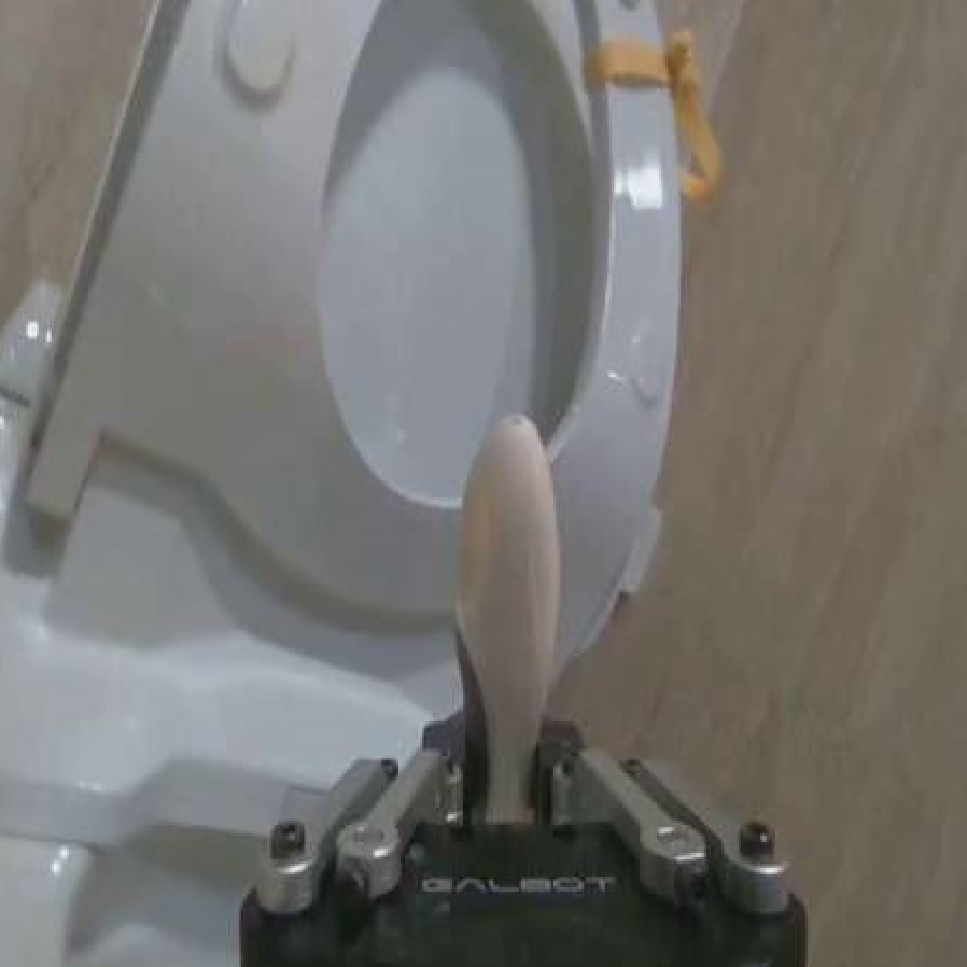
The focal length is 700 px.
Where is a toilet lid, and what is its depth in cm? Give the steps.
Position in the image: (354, 246)
Opposite edges: (97, 212), (671, 348)
Apparent span = √((671 − 97)² + (348 − 212)²) = 590 px
True span ≈ 37.4 cm
Distance from the camera = focal length × true span ÷ apparent span = 700 × 37.4 ÷ 590 = 44.4 cm
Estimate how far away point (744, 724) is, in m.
0.748
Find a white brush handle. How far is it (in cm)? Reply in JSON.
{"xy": [513, 632], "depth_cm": 16.4}
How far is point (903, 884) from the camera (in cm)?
59.8
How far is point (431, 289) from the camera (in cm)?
50.3
